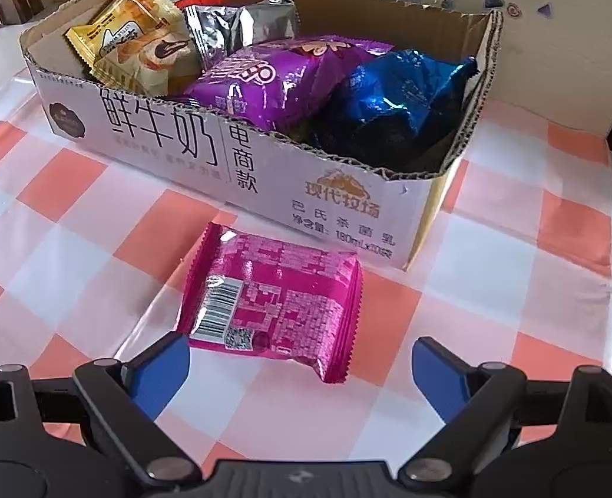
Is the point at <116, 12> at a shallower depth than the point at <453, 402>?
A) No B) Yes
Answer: A)
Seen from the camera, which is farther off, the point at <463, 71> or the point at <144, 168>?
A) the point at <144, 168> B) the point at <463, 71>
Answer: A)
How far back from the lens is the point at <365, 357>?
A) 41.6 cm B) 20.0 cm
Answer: B)
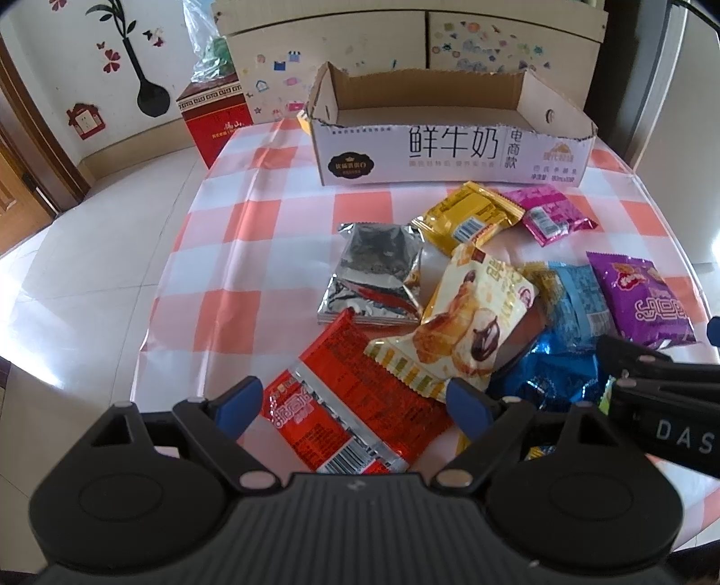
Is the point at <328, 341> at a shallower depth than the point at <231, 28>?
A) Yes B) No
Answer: A)
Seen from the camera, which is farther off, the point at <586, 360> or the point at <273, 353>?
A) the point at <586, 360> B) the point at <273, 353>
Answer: B)
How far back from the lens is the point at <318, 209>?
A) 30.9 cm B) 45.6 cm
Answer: A)
